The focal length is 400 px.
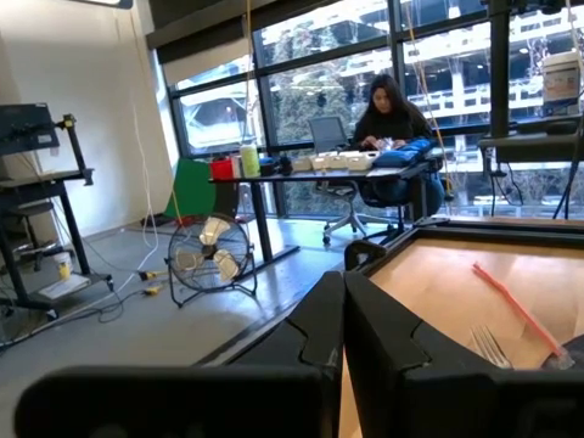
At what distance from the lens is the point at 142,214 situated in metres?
4.946

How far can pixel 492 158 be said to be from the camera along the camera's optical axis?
45.24 inches

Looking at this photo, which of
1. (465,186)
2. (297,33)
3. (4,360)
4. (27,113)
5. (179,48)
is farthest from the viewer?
(179,48)

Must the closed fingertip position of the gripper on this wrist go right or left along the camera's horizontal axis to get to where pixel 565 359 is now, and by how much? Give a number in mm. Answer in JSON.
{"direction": "right", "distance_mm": 256}

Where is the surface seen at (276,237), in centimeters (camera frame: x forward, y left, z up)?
(379.5, 14.4, -18.2)

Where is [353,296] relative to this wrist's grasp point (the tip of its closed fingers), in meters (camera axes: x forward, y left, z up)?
(-0.023, 0.001, 0.003)

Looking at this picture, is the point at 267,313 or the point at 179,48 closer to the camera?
the point at 267,313

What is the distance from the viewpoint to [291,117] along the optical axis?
13.650 ft

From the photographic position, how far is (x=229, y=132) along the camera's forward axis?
15.446 feet

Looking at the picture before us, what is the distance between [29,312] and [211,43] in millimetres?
3294

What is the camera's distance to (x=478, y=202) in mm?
3282

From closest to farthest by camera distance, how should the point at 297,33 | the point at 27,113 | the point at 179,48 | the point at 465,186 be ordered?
the point at 27,113
the point at 465,186
the point at 297,33
the point at 179,48

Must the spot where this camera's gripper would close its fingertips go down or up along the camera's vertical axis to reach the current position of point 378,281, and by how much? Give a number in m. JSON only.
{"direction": "down", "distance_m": 0.081}

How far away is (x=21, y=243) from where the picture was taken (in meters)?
3.683

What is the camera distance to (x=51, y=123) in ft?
9.782

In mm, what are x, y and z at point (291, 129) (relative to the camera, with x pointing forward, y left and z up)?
(4195, 5, 949)

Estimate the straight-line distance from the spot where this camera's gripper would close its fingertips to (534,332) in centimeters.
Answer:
43.1

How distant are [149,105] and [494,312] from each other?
203.96 inches

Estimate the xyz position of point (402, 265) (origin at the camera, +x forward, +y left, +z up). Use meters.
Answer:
(0.681, -0.193, -0.082)

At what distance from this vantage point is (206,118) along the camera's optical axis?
4.875 meters

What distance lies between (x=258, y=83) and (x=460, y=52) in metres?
2.084

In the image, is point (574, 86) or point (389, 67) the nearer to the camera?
point (574, 86)

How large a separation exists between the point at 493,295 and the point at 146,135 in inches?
198.64

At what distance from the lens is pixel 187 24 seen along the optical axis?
458.8 cm

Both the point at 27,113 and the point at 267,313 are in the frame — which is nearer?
the point at 267,313

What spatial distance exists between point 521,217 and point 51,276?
351.5cm

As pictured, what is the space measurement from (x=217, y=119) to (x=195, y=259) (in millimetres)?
2586
